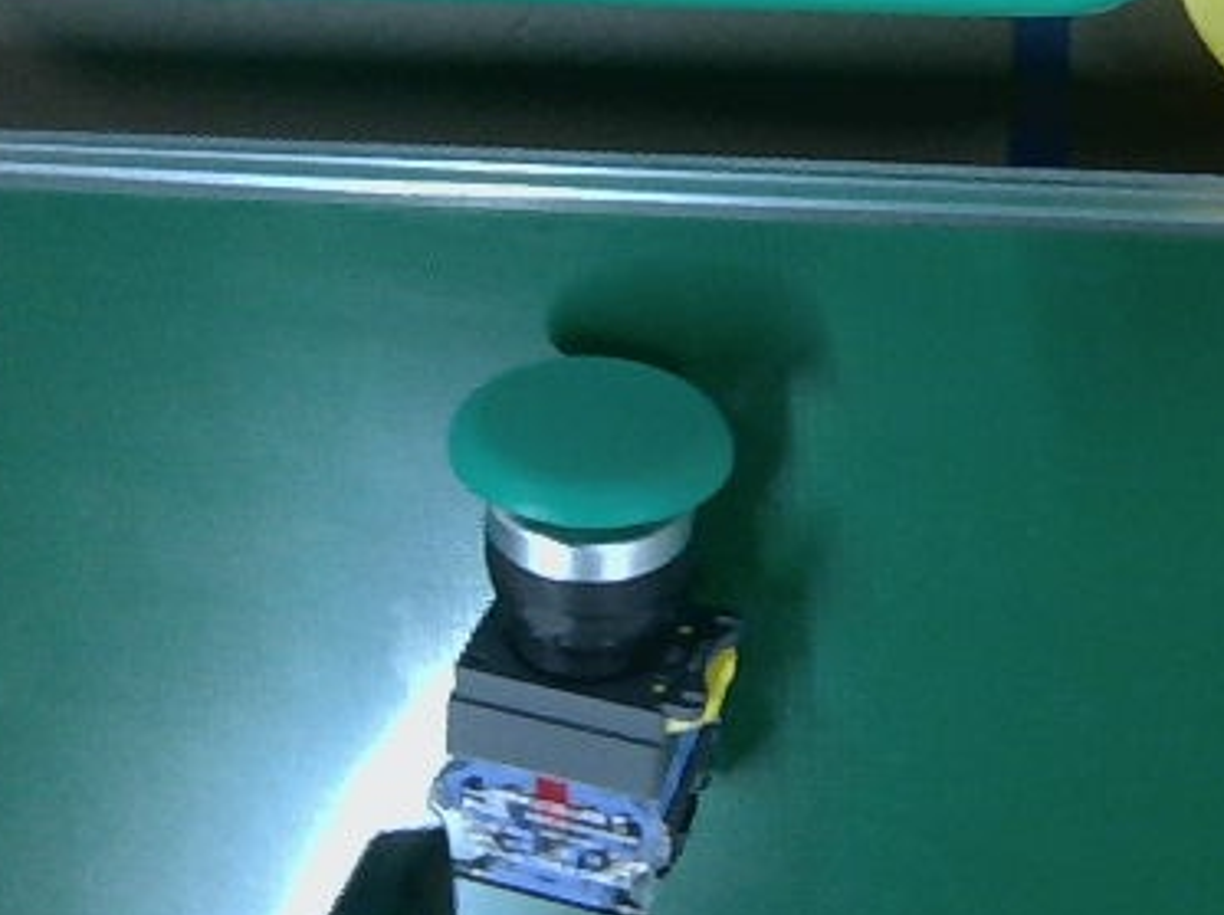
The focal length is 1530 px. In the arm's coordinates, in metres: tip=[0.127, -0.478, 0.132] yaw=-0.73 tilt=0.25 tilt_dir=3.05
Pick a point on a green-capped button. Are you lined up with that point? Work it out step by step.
Green-capped button: at (575, 444)
Where the gripper would land: (970, 577)
Error right in the image ≈ -0.053 m
Error up in the image ≈ 0.025 m
Image right, in the arm's axes = (cos(yaw), sin(yaw)) = (cos(-0.73), sin(-0.73)) = (0.745, -0.667)
Image up, in the arm's axes = (-sin(yaw), cos(yaw)) = (0.667, 0.745)
Move = error right × image right + error up × image up = -0.053 × (0.745, -0.667) + 0.025 × (0.667, 0.745) = (-0.023, 0.054) m
New position = tip + move = (0.127, -0.478) + (-0.023, 0.054) = (0.104, -0.424) m
Length of the move = √((-0.023)² + 0.054²) = 0.059 m
Lined up (within 0.02 m)? 0.059 ≥ 0.02, so no
